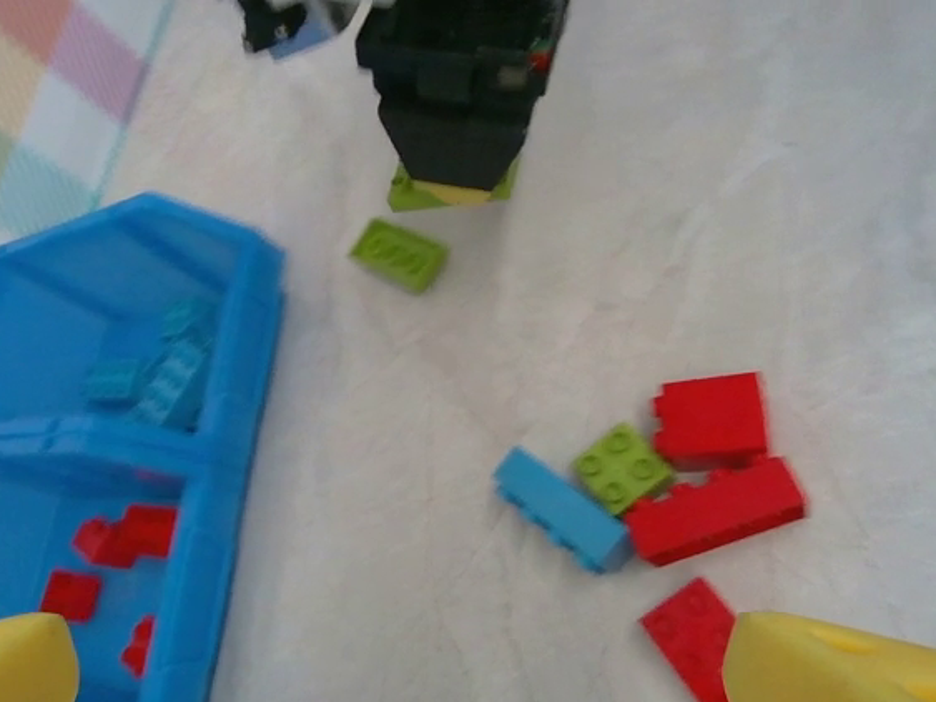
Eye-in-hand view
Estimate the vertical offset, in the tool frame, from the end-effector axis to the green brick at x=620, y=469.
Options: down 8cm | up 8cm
down 8cm

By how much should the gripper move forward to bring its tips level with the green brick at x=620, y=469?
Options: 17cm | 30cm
17cm

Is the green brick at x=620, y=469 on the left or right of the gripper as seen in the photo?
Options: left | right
right

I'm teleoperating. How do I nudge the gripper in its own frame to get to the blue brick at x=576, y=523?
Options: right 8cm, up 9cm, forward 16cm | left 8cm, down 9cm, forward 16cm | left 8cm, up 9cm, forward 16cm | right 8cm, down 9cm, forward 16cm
right 8cm, down 9cm, forward 16cm

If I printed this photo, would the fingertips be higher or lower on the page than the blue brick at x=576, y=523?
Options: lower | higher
lower

